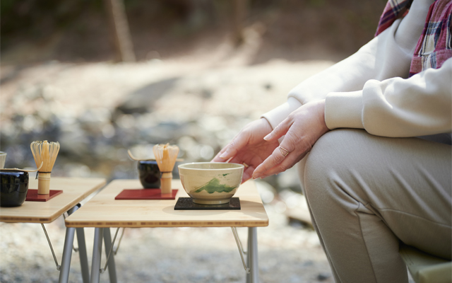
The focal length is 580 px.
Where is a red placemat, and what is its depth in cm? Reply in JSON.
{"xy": [145, 194], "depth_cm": 119.7}
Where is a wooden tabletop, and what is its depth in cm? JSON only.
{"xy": [164, 211], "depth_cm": 104.4}
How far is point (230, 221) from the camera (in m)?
0.973
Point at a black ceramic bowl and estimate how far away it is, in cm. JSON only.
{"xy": [149, 174], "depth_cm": 125.8}
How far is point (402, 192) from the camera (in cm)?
94.2
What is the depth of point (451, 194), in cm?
92.9
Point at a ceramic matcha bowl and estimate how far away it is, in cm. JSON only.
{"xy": [210, 181], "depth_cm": 104.4}
